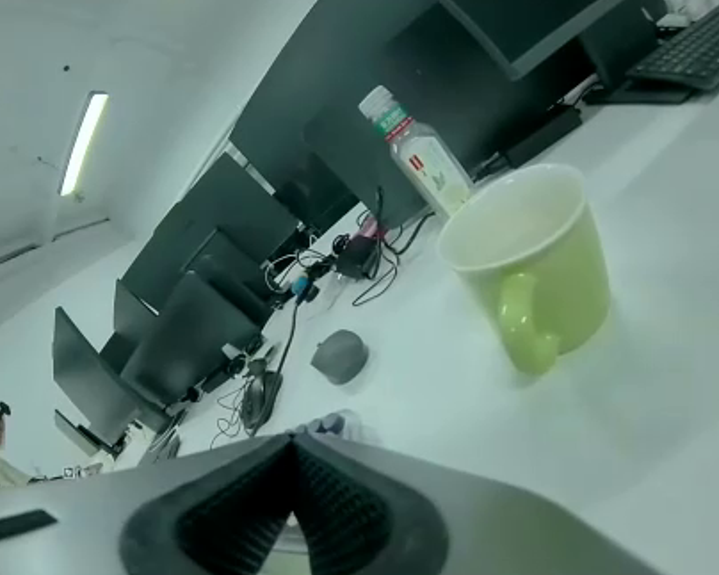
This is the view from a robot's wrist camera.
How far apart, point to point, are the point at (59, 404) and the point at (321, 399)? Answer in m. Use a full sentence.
Between the point at (59, 404) and the point at (321, 399), the distance is 3.09m.
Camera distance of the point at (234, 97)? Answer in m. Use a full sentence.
The distance from the camera to the point at (234, 97) is 2.42m.
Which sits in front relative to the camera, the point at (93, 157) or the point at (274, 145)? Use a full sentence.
Comparing the point at (93, 157) with the point at (274, 145), the nearer to the camera is the point at (274, 145).
